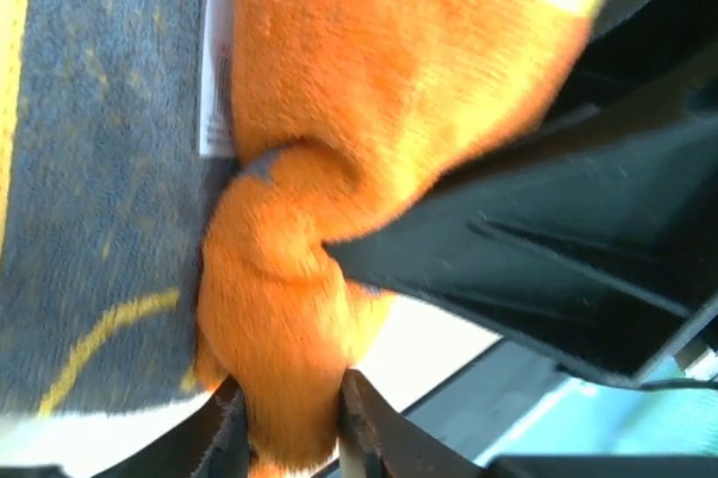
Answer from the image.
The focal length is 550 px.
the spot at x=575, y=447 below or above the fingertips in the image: below
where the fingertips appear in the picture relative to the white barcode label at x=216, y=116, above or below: below
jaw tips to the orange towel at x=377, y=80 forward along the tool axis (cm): 1.5
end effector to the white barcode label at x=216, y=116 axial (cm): 3.1
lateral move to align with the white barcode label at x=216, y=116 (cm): left: 1.8
